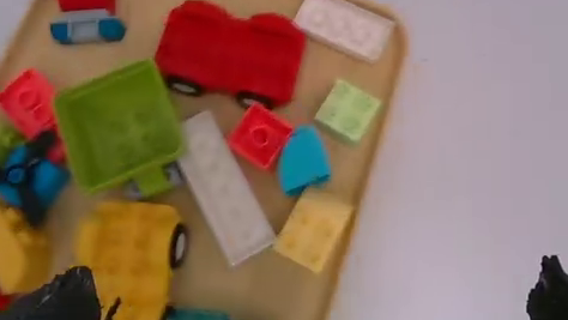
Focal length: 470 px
- With only rightward moves allowed in the camera's view, which of the red block at column 258, row 139 or the pale green block at column 349, row 109 should be moved to close the gap between them?
- the red block
- If the red block at column 258, row 139 were pushed sideways until it fit snugly against the pale green block at column 349, row 109, which way would it travel in the photo, right or left?
- right
- In standard image coordinates, where y grows downward, which of the red block at column 258, row 139 or the yellow block at column 312, row 234 has the smaller y value?
- the red block
